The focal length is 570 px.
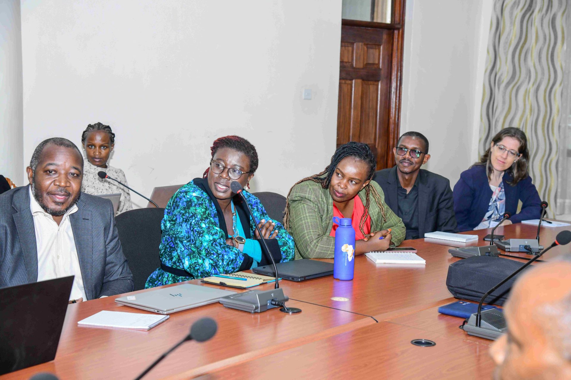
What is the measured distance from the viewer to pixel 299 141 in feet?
17.1

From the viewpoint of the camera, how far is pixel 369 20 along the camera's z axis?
225 inches

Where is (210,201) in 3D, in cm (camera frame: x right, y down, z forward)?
(-32, 5, 242)

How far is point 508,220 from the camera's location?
381cm

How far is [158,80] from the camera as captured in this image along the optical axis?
4480 mm

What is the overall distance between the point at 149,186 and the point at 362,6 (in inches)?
112

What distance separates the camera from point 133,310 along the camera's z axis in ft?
5.46

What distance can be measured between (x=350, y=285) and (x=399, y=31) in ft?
14.2

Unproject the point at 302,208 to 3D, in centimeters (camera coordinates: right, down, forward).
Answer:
(8, 9, 263)

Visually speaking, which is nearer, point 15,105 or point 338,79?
point 15,105

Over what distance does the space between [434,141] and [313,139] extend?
1.57 meters

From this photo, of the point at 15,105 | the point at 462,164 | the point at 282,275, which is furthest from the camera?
the point at 462,164

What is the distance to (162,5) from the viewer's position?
4426mm

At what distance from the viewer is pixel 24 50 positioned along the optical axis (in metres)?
3.94

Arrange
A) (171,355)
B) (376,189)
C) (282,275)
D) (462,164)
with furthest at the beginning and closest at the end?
(462,164) → (376,189) → (282,275) → (171,355)

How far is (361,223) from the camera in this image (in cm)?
289

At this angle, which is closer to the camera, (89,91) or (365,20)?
(89,91)

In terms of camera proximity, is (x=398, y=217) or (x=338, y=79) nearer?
(x=398, y=217)

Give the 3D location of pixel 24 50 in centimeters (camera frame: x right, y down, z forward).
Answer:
(-181, -97, 394)

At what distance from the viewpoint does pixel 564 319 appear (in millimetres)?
526

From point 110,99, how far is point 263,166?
143 centimetres

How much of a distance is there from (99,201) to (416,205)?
2.09 m

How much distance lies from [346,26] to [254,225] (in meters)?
3.53
